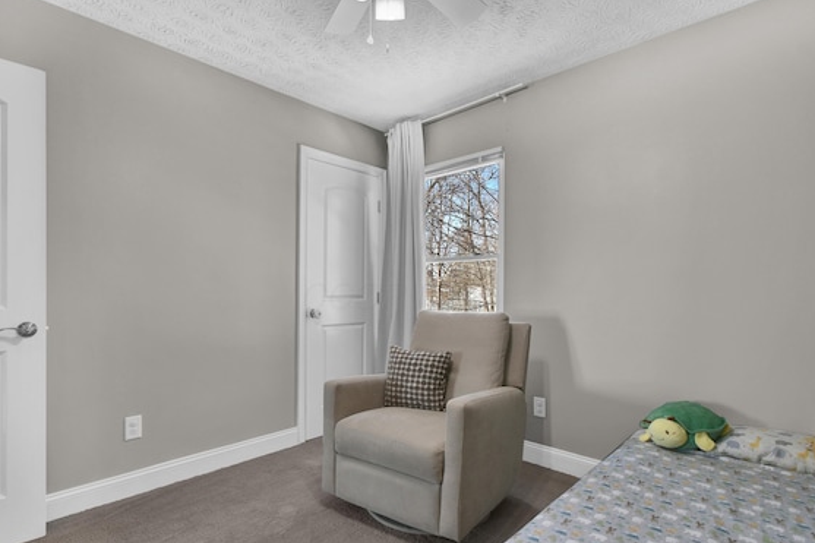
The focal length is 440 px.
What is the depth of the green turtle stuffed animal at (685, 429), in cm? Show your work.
Edge pixels: (640, 425), (730, 428)
Physical size ≈ 38.0 cm
Size in the image = √((730 − 640)² + (428 − 425)²) = 90 px
Distance from the camera = focal length × physical size / size in the image = 440 × 38.0 / 90 = 185.8 cm
